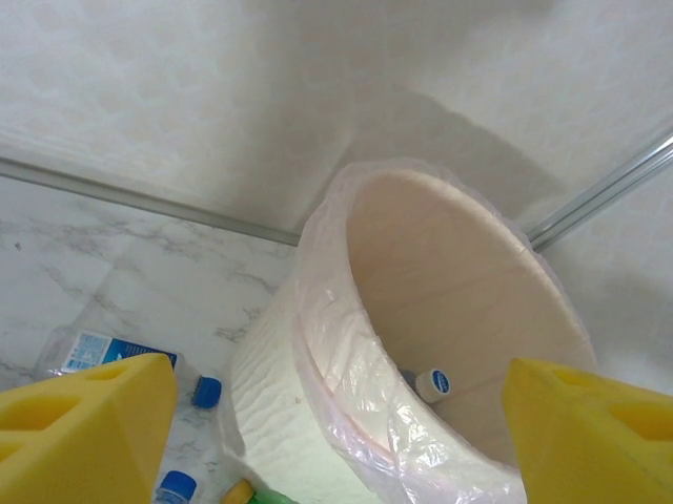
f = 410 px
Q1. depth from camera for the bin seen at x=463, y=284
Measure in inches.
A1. 17.8 in

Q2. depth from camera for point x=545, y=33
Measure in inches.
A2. 18.5 in

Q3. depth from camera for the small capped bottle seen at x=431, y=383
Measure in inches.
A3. 16.8 in

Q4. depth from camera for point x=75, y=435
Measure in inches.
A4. 2.4 in

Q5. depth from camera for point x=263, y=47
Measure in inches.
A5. 17.1 in

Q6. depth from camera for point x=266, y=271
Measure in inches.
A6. 23.8 in

